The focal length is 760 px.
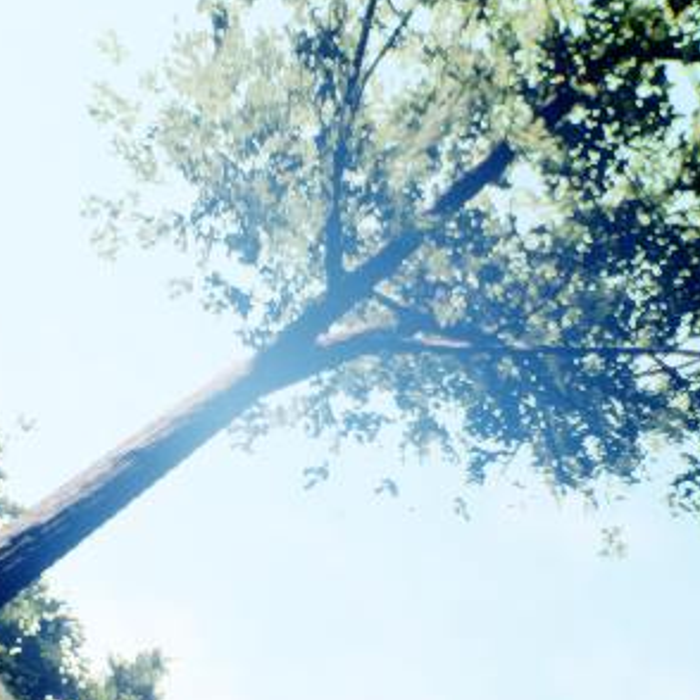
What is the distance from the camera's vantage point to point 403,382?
16.5 m

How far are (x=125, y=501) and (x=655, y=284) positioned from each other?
998 cm

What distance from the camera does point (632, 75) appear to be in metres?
6.99

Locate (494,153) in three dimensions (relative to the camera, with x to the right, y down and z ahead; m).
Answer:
(1.76, -2.39, 10.53)

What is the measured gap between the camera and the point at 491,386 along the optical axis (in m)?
14.7

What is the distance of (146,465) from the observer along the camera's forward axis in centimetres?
755

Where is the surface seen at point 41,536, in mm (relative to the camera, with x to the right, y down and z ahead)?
(-2868, 1741, 6599)

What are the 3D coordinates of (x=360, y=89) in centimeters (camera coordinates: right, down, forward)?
(4, -257, 836)

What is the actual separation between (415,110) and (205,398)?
7336 millimetres

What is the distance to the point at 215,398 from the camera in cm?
840

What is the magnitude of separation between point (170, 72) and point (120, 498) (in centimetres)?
1404

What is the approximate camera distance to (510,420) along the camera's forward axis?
51.5 feet

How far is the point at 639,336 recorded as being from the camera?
16.8 meters

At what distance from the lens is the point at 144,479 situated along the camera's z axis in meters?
7.52

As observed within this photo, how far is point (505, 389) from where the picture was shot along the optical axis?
14.8 meters
